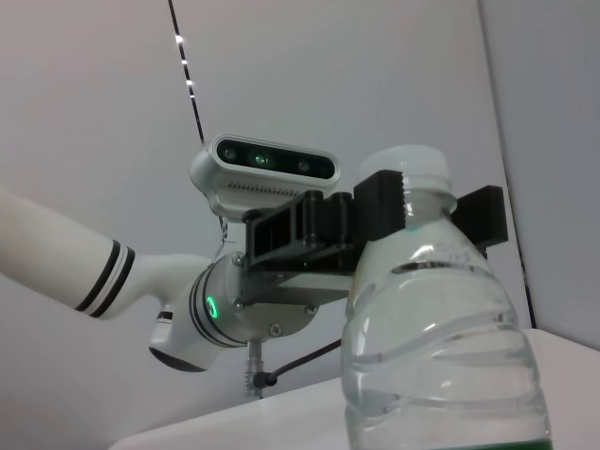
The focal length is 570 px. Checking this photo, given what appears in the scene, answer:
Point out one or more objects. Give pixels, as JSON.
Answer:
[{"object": "bottle", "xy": [443, 348]}]

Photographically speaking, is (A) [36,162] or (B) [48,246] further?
(A) [36,162]

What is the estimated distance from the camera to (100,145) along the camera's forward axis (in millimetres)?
715

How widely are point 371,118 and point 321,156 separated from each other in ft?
1.620

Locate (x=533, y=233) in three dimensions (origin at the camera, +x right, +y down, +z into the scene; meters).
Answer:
(0.316, 0.012, 0.781)

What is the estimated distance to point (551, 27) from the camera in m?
0.650

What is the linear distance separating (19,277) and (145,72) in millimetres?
458

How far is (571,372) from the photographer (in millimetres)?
654

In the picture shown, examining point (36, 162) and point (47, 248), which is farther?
point (36, 162)

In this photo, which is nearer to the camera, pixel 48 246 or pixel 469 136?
pixel 48 246

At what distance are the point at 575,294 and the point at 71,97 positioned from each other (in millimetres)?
664

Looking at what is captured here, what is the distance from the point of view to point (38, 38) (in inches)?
27.07

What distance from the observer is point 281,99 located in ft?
2.484

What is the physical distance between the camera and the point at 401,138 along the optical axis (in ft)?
2.573

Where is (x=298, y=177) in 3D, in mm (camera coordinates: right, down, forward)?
(-1, -24, 294)

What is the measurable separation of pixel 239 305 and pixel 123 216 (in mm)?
495

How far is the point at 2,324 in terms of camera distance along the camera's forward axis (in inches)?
27.05

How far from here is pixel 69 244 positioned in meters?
0.323
